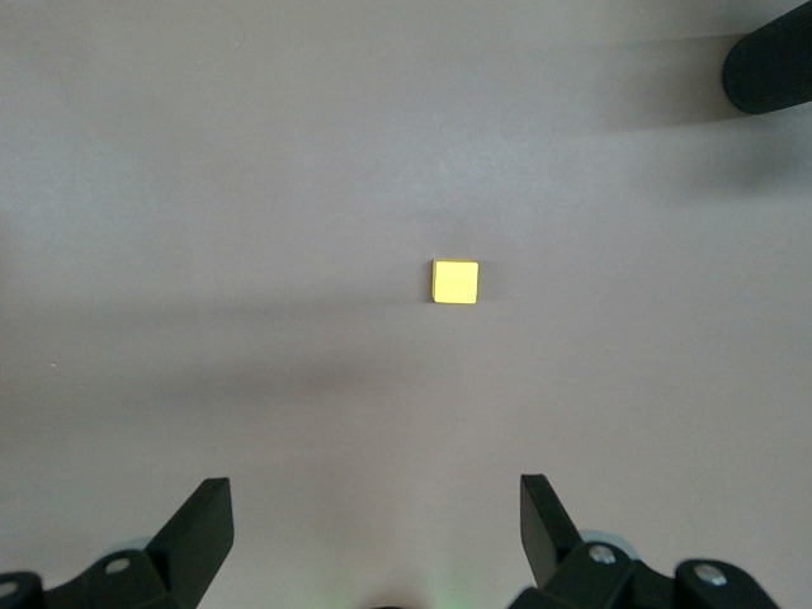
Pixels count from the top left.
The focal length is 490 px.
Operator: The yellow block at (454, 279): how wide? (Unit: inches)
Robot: 2.1
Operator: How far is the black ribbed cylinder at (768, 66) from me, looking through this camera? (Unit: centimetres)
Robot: 52.5
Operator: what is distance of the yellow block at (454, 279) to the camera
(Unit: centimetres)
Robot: 58.7
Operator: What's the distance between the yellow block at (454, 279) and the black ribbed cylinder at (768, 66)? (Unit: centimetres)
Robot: 40.8
